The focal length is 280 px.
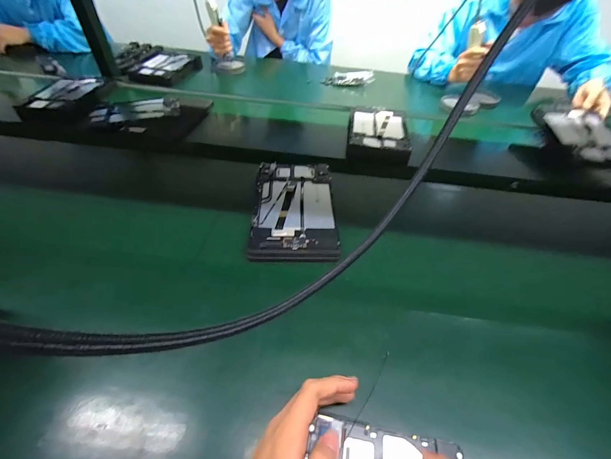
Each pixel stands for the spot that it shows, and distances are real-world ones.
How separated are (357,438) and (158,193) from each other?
1209 millimetres

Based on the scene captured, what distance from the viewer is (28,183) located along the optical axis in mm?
864

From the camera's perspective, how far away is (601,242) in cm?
118.5

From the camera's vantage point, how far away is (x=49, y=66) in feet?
2.957

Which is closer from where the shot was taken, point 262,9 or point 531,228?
point 262,9

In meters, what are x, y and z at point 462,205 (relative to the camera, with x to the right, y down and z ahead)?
(0.830, -0.125, 1.478)

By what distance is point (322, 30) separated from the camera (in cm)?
112.3

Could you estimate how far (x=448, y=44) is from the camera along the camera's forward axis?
104.0 centimetres

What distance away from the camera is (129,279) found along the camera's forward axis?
1.731 ft

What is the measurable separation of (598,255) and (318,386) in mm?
1564

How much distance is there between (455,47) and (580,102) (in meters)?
0.461

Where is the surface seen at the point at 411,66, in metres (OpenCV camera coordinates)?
(0.416, -0.643, 1.097)

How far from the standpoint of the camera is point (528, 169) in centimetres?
81.0

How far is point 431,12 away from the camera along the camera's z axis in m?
1.036

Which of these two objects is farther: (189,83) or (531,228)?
(531,228)

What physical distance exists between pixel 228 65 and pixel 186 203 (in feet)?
2.157

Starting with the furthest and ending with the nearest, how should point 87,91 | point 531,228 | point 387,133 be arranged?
point 531,228 > point 87,91 > point 387,133

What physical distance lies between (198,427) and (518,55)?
1411 millimetres

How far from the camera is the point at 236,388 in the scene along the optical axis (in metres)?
0.336

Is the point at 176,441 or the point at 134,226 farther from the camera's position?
the point at 134,226

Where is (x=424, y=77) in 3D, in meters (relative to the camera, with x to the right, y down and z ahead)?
(0.442, -0.564, 1.034)

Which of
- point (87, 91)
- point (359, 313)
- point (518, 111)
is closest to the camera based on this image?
point (359, 313)

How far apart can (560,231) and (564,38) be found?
2.637ft
